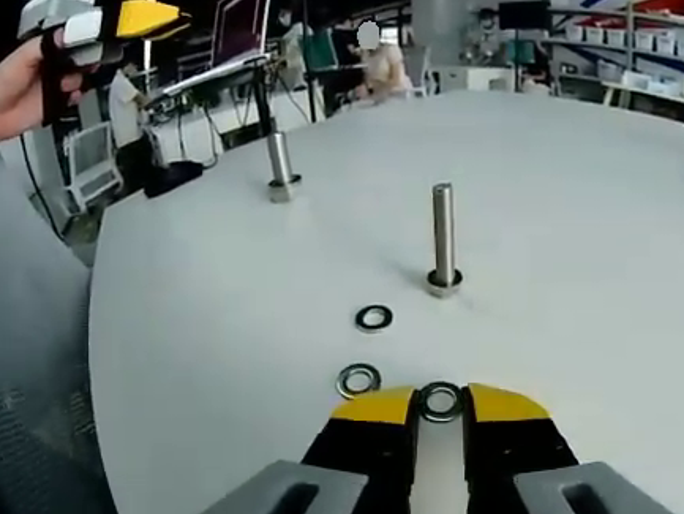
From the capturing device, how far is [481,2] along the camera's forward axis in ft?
11.60

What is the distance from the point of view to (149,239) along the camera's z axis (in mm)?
324

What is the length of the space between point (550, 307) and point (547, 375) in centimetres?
4.6

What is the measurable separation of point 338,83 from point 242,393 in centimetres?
267.1

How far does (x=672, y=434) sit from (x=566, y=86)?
4.58 metres

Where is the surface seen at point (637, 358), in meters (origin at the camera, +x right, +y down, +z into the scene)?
(0.130, 0.051, 0.103)

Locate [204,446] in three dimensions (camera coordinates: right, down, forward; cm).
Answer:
(-6.6, 8.1, 12.1)

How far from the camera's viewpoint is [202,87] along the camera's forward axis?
0.64 m

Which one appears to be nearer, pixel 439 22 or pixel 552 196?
pixel 552 196

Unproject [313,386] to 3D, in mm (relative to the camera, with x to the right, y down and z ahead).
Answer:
(-15, 57, 141)

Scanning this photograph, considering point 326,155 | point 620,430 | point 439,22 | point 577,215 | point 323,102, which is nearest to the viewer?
point 620,430

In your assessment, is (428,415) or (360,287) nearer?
(428,415)

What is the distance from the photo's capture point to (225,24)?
75.4cm

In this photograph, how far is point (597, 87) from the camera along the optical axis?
275.9 centimetres

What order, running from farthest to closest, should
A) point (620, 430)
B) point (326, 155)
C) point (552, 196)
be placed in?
point (326, 155)
point (552, 196)
point (620, 430)

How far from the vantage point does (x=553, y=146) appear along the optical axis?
0.38 m

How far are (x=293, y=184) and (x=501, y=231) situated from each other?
20.1 cm

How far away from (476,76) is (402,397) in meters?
3.46

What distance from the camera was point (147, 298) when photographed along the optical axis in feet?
0.75

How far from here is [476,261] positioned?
19.4 centimetres

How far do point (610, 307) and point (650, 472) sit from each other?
97mm

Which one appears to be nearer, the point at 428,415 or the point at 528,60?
the point at 428,415

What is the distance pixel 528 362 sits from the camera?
0.12 m
